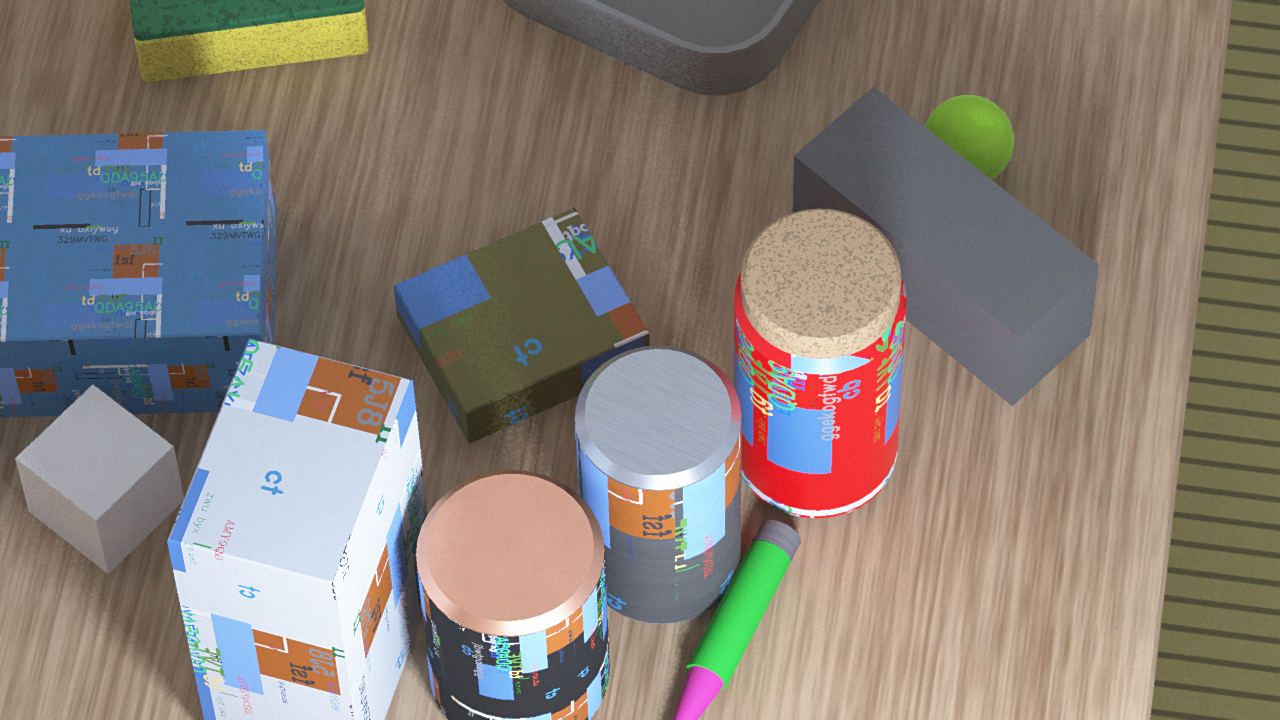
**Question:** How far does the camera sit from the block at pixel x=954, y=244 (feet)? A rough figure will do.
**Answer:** 7 ft

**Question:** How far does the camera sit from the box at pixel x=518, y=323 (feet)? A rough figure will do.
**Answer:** 7 ft

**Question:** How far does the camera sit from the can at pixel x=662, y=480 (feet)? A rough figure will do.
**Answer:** 6 ft

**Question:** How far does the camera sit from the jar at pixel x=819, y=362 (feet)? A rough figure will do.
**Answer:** 6 ft

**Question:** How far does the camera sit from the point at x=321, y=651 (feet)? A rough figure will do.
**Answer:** 6 ft

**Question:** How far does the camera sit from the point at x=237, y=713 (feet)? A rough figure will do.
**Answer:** 6 ft

